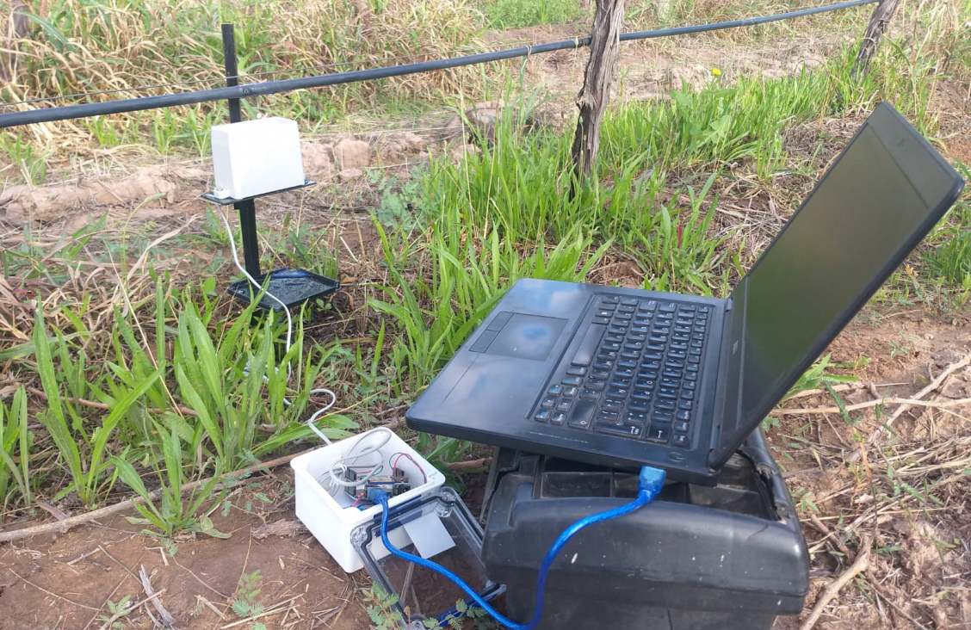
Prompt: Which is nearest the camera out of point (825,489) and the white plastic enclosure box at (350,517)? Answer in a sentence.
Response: Between point (825,489) and the white plastic enclosure box at (350,517), the one that comes first in depth is the white plastic enclosure box at (350,517).

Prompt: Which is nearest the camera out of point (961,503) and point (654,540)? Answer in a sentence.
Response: Between point (961,503) and point (654,540), the one that comes first in depth is point (654,540).

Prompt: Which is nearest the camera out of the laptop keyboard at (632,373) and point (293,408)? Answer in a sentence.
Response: Between the laptop keyboard at (632,373) and point (293,408), the one that comes first in depth is the laptop keyboard at (632,373).

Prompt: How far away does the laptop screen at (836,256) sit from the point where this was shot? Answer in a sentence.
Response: In camera coordinates, the laptop screen at (836,256) has a depth of 27.2 inches.

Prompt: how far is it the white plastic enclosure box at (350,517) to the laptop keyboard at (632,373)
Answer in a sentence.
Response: The distance of the white plastic enclosure box at (350,517) from the laptop keyboard at (632,373) is about 9.5 inches.

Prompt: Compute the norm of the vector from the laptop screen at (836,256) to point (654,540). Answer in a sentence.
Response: The vector from the laptop screen at (836,256) to point (654,540) has a length of 9.1 inches.

